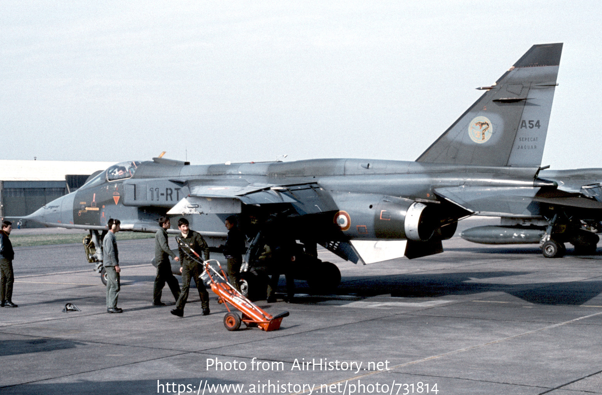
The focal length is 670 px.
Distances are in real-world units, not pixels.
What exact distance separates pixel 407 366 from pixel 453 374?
616 millimetres

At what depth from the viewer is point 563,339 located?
9.44 meters

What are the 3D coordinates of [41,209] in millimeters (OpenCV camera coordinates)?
(-7273, 330, 18667)

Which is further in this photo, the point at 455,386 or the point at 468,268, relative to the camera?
the point at 468,268

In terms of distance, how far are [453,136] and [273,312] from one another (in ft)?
17.6

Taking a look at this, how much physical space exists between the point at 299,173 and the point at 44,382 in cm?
889

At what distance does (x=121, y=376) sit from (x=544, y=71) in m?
9.90

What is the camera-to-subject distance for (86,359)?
342 inches

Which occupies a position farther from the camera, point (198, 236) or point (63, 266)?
point (63, 266)

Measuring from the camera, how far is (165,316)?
40.5 feet

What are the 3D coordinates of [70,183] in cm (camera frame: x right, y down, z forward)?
(-1908, -120, 5522)

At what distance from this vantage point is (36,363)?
27.8 ft

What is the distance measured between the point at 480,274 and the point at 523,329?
8694 millimetres

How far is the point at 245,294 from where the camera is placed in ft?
46.5

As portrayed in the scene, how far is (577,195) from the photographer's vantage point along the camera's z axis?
49.6ft

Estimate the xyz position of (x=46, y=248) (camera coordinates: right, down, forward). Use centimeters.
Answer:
(-1226, 246, 3209)

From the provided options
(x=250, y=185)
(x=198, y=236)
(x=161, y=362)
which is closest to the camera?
(x=161, y=362)

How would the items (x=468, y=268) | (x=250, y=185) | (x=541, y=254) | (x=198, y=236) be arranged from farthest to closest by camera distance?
(x=541, y=254) → (x=468, y=268) → (x=250, y=185) → (x=198, y=236)

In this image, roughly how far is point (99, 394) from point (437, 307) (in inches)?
297

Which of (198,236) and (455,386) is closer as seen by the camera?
(455,386)

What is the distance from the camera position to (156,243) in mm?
13553

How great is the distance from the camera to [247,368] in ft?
26.2

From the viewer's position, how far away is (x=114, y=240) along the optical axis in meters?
13.0
